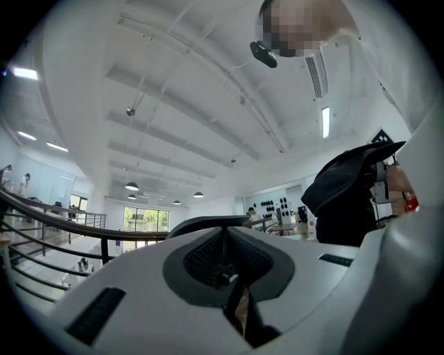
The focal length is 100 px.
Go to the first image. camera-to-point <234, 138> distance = 345 cm.
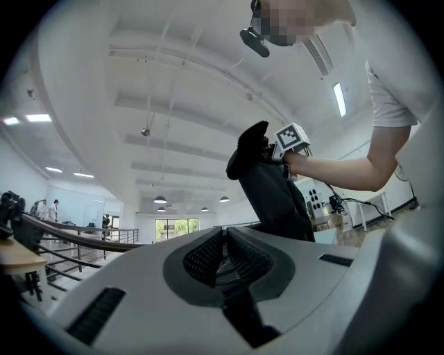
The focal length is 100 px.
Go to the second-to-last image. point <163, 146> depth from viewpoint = 360 cm.
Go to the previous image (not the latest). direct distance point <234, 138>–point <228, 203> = 337 cm.
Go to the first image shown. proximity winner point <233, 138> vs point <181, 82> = Point <181, 82>.
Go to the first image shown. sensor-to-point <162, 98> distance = 182 cm.
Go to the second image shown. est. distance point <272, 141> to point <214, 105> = 251 cm.
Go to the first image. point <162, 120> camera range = 258 cm.
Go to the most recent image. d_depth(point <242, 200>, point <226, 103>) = 372 cm.
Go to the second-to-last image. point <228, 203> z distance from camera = 540 cm.
